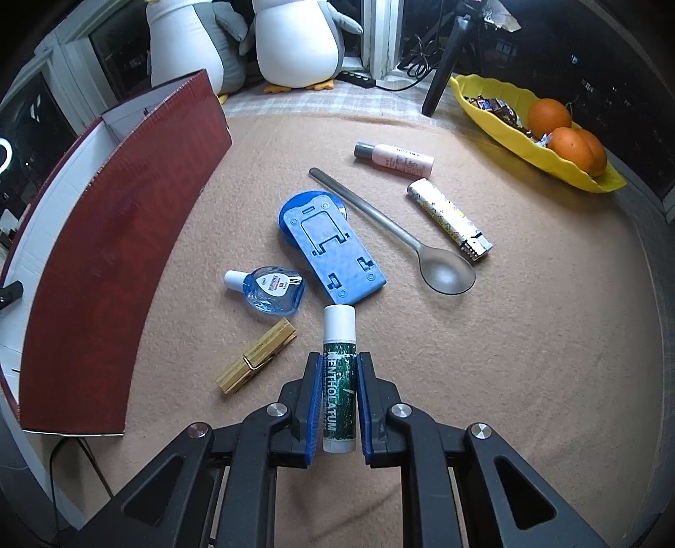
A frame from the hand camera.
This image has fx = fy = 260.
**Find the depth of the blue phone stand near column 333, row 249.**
About 16.7 cm.

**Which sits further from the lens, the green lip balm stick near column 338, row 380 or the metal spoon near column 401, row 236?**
The metal spoon.

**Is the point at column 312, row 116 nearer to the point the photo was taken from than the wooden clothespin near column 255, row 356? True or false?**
False.

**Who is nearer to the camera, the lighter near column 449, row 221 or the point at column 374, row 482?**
The point at column 374, row 482.

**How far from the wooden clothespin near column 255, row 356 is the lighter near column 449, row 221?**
About 16.5 cm.

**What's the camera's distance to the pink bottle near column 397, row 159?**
About 20.1 cm.

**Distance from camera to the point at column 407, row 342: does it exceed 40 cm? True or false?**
False.

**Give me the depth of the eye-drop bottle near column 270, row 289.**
About 15.5 cm.

